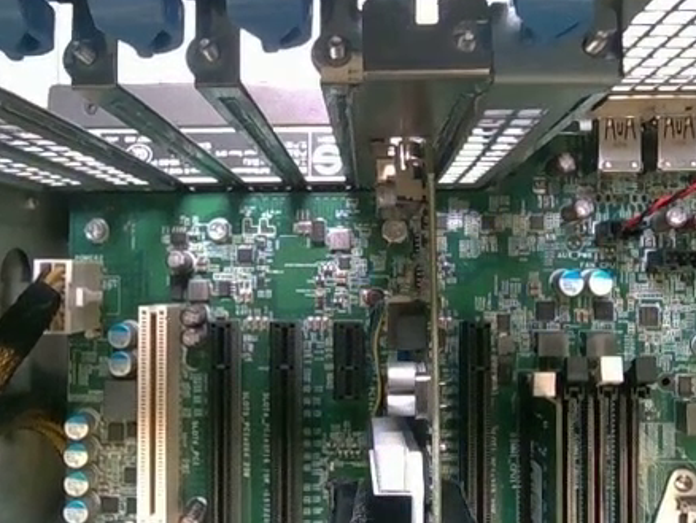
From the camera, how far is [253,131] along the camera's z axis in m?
0.133

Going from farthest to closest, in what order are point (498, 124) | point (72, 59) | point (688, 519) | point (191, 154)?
point (688, 519)
point (191, 154)
point (498, 124)
point (72, 59)

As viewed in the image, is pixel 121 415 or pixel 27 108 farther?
pixel 121 415

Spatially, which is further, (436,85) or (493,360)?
(493,360)

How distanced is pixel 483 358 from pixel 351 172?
0.241 ft

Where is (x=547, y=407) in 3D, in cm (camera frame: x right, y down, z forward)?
(5.9, 4.4, 18.5)

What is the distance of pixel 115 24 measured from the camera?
90mm

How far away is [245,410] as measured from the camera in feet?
0.681

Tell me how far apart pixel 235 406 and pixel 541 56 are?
15.0cm

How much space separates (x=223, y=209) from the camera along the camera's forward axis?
0.694ft

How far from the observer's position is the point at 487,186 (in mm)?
205

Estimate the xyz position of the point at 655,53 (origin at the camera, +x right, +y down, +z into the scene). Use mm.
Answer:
(70, -47, 142)

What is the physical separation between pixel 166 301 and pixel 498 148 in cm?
12.3

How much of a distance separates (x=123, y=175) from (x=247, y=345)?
6.7cm

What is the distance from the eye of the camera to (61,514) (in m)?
0.214

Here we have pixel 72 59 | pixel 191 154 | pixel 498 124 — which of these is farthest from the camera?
pixel 191 154

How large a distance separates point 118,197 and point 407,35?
5.69 inches

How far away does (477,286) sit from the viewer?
20.7cm

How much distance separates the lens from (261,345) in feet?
0.685

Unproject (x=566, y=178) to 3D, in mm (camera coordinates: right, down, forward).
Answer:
(72, -27, 206)

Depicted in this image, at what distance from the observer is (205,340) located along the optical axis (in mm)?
206

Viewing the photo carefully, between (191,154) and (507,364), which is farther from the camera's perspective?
(507,364)

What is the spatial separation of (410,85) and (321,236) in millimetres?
110
